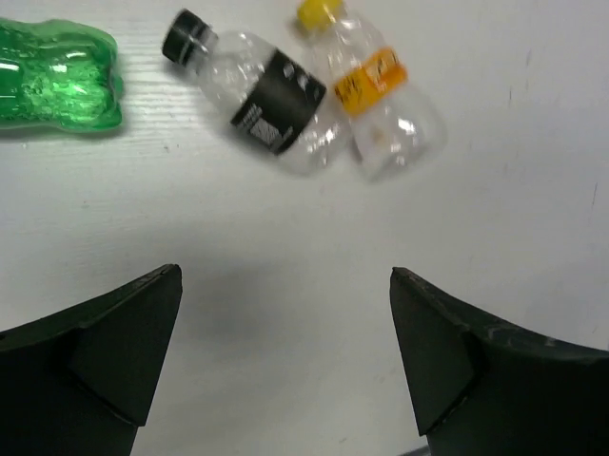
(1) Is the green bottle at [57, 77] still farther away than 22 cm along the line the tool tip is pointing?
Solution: no
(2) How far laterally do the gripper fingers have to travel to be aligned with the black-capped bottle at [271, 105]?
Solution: left: 1.2 cm
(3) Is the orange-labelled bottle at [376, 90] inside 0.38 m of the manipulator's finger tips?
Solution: yes
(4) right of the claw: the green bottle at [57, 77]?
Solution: no
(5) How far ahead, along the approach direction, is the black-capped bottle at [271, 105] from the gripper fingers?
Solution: 12.7 cm
